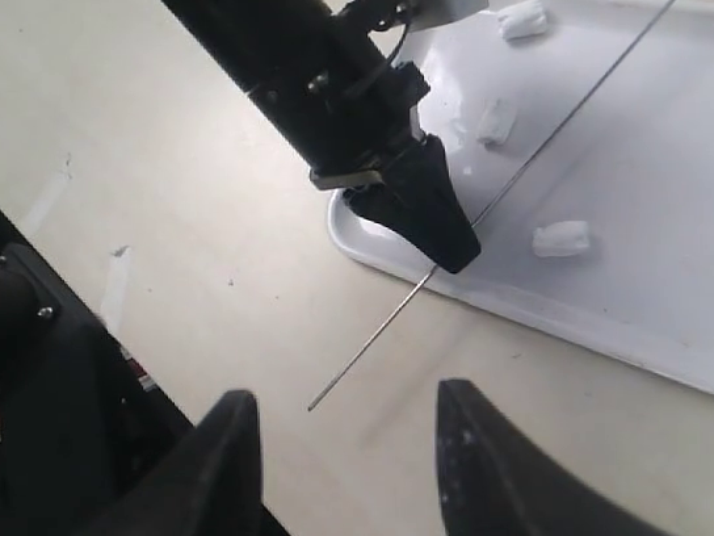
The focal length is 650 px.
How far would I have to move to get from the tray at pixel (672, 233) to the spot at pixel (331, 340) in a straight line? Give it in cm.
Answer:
Taking depth into account, the tray at pixel (672, 233) and the spot at pixel (331, 340) are 20.2 cm apart.
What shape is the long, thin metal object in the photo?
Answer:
It is a long, straight, thin rod.
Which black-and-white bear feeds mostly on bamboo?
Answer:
The giant panda
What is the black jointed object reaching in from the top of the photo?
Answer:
It is a robot arm with a gripper.
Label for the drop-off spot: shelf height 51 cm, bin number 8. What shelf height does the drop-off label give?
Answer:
51 cm
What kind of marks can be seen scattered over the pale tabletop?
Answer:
It has small dark specks and scuffs scattered over it.
